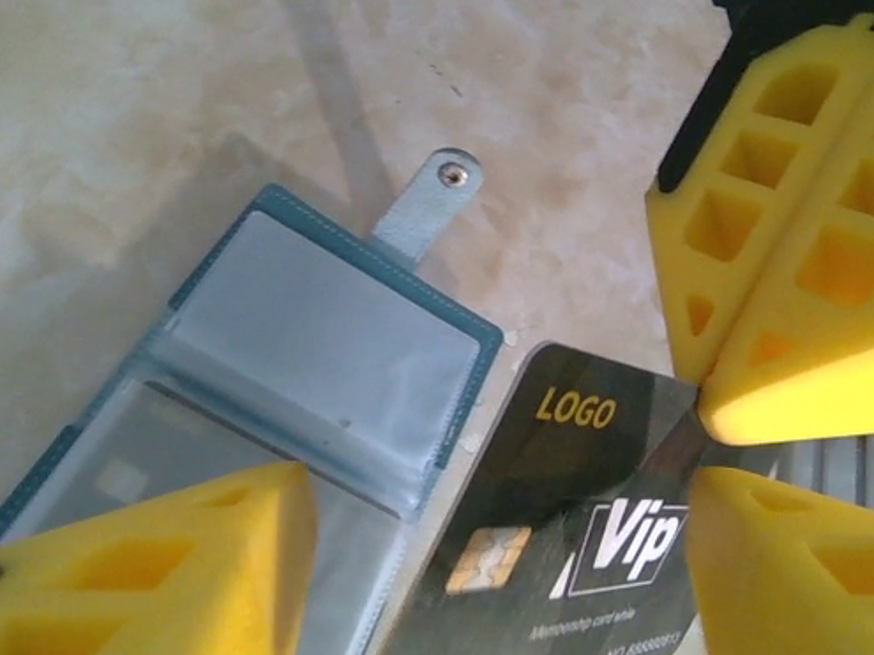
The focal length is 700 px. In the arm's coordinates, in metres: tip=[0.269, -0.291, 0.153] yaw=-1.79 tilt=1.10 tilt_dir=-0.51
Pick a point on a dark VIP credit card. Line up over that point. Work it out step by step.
Dark VIP credit card: pixel (555, 567)
Where the gripper would land: (500, 501)
Offset right in the image: about 0.007 m
Offset up in the image: about -0.008 m
Image right, in the arm's axes = (cos(yaw), sin(yaw)) = (cos(-1.79), sin(-1.79)) = (-0.217, -0.976)
Image up, in the arm's axes = (-sin(yaw), cos(yaw)) = (0.976, -0.217)
Move = offset right * image right + offset up * image up = 0.007 * (-0.217, -0.976) + (-0.008) * (0.976, -0.217) = (-0.009, -0.005) m
Target = tip + move = (0.269, -0.291) + (-0.009, -0.005) = (0.260, -0.296) m
Length of the move = sqrt((-0.009)^2 + (-0.005)^2) = 0.010 m
Lined up to begin with (within 0.02 m)? 0.010 < 0.02, so yes
